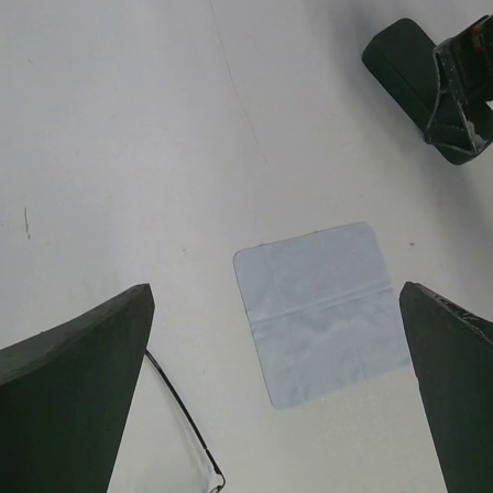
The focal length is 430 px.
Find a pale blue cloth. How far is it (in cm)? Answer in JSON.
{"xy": [321, 303], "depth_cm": 37.6}
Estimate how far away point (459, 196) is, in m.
0.447
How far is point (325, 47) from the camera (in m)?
0.452
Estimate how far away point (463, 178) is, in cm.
45.5
